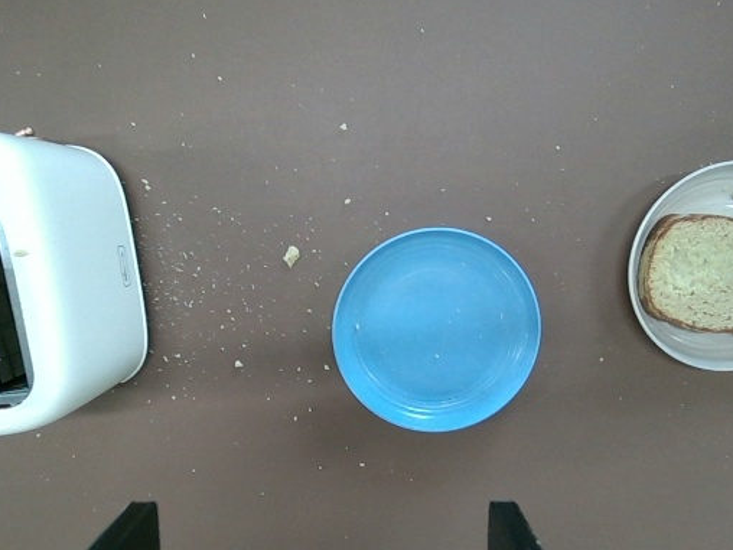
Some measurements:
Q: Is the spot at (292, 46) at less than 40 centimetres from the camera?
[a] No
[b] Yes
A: [a] No
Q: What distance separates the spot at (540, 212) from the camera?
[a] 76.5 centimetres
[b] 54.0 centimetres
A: [b] 54.0 centimetres
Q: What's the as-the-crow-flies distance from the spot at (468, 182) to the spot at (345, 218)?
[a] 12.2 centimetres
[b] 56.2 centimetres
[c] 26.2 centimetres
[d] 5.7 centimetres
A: [a] 12.2 centimetres
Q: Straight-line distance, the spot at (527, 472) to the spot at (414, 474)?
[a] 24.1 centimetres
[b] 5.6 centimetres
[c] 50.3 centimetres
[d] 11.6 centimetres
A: [d] 11.6 centimetres
